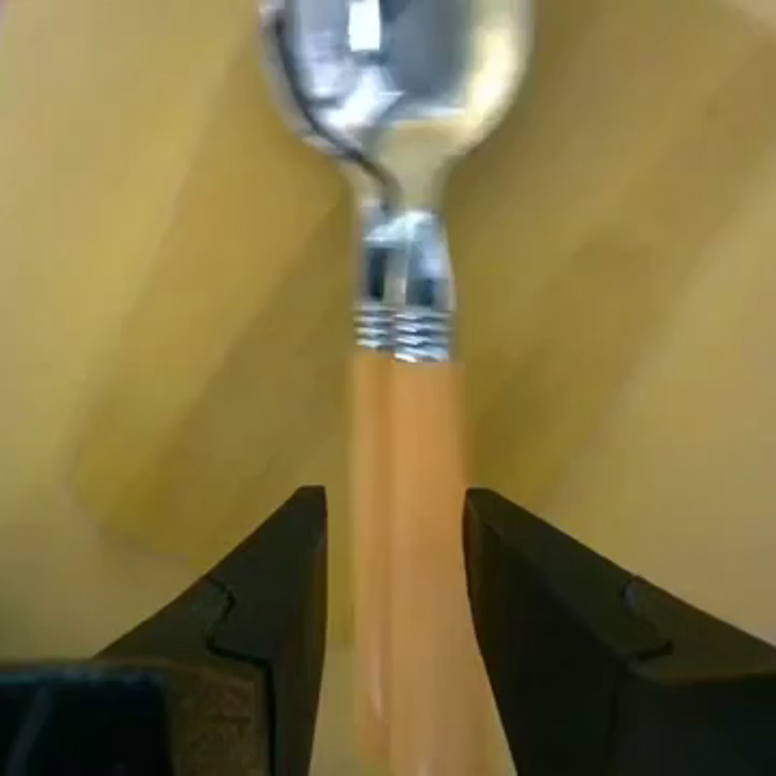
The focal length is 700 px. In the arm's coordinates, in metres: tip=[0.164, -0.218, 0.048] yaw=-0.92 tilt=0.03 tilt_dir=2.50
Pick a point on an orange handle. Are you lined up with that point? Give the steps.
Orange handle: pixel (408, 537)
Spot straight below the gripper: (393, 467)
Error right in the image ≈ 0.003 m
Error up in the image ≈ -0.011 m
Image right, in the arm's axes = (cos(yaw), sin(yaw)) = (cos(-0.92), sin(-0.92)) = (0.606, -0.796)
Image up, in the arm's axes = (-sin(yaw), cos(yaw)) = (0.796, 0.606)
Move = error right * image right + error up * image up = 0.003 * (0.606, -0.796) + (-0.011) * (0.796, 0.606) = (-0.007, -0.009) m
Goal = tip + move = (0.164, -0.218) + (-0.007, -0.009) = (0.157, -0.227) m
Distance to move = sqrt((-0.007)^2 + (-0.009)^2) = 0.011 m
Lined up (within 0.02 m)? 0.011 < 0.02, so yes
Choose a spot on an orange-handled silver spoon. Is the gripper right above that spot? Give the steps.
Orange-handled silver spoon: pixel (406, 324)
Spot straight below the gripper: (393, 467)
Error right in the image ≈ 0.002 m
Error up in the image ≈ 0.025 m
Image right, in the arm's axes = (cos(yaw), sin(yaw)) = (cos(-0.92), sin(-0.92)) = (0.606, -0.796)
Image up, in the arm's axes = (-sin(yaw), cos(yaw)) = (0.796, 0.606)
Move = error right * image right + error up * image up = 0.002 * (0.606, -0.796) + 0.025 * (0.796, 0.606) = (0.021, 0.014) m
Goal = tip + move = (0.164, -0.218) + (0.021, 0.014) = (0.185, -0.204) m
Distance to move = sqrt(0.021^2 + 0.014^2) = 0.025 m
Lined up (within 0.02 m)? 0.025 >= 0.02, so no
